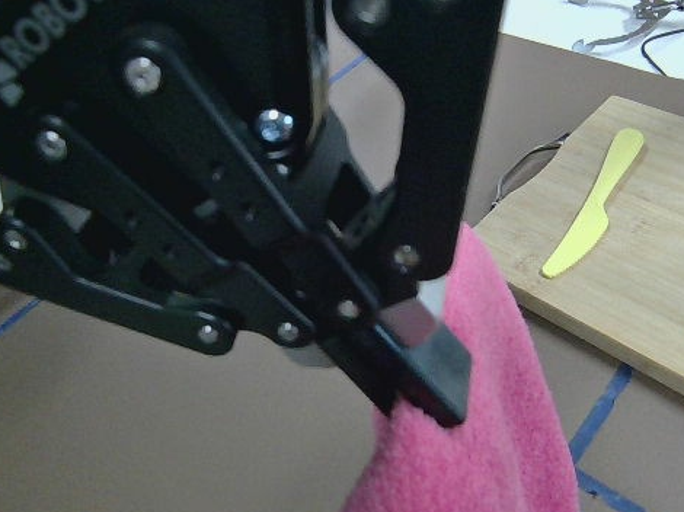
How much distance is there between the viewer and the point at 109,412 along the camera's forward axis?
0.468m

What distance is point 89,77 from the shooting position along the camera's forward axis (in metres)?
0.112

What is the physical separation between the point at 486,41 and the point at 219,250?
6.6 centimetres

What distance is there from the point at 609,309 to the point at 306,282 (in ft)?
1.203

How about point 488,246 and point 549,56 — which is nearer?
point 488,246

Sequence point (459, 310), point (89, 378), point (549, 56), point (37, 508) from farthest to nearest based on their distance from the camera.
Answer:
point (549, 56) → point (89, 378) → point (37, 508) → point (459, 310)

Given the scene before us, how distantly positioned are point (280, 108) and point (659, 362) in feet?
1.249

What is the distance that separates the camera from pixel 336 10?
0.100 m

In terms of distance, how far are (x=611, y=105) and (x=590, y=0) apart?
0.424 meters

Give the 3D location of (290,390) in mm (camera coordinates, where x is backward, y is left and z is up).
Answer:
(-460, 35, -92)

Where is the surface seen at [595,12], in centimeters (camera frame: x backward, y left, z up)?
(-91.9, -34.5, 33.2)

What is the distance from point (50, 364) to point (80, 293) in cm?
39.9

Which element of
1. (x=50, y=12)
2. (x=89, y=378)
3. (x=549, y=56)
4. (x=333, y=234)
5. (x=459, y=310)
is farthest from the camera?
(x=549, y=56)

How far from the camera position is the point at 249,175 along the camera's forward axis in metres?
0.118

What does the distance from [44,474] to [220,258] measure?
0.378 meters

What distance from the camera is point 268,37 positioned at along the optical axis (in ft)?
0.349

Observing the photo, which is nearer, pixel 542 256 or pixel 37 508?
pixel 37 508

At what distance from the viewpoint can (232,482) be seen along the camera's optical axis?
0.420 meters

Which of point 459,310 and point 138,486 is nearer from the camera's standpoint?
point 459,310

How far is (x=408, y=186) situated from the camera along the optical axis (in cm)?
12.0

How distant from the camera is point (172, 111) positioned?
11.1 centimetres

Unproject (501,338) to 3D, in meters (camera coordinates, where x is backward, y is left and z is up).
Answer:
(-0.224, -0.053, -0.027)

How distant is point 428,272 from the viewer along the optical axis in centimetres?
13.4
